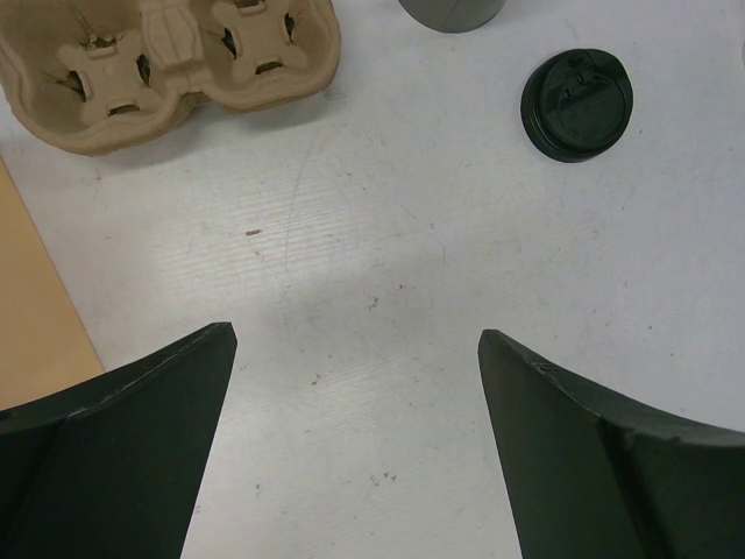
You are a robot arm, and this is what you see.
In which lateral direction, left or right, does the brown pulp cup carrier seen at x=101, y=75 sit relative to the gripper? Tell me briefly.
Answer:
I'd say left.
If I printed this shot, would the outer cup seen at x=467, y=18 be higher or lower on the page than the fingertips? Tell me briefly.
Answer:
The outer cup seen at x=467, y=18 is higher in the shot.
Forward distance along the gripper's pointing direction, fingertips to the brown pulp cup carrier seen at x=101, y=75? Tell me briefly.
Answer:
23.2 centimetres forward.
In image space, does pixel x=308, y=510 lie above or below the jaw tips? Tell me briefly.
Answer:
Pixel x=308, y=510 appears below the jaw tips in the shot.
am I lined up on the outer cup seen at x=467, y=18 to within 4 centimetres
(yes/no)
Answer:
No
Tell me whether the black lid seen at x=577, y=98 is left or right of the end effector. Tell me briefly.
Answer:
That's right.
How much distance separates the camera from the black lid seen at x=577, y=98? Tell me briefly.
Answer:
Somewhere near 36.8 centimetres.
